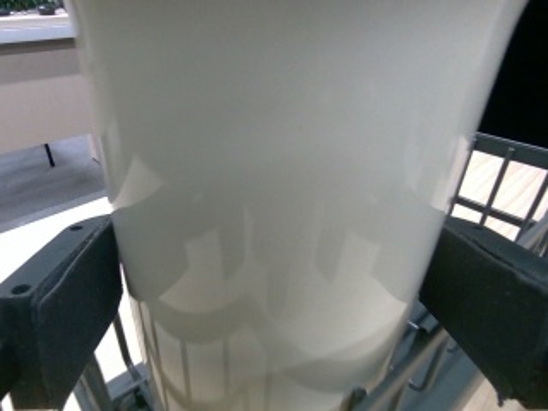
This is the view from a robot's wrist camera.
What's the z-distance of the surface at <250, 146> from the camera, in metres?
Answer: 0.047 m.
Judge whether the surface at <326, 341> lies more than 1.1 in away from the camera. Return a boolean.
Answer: True
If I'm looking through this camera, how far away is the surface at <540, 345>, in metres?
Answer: 0.065 m.
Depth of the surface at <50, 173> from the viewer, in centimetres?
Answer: 184.4 cm.
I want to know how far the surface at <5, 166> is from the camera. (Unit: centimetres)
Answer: 189.3 cm.
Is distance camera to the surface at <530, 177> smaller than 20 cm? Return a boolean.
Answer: False
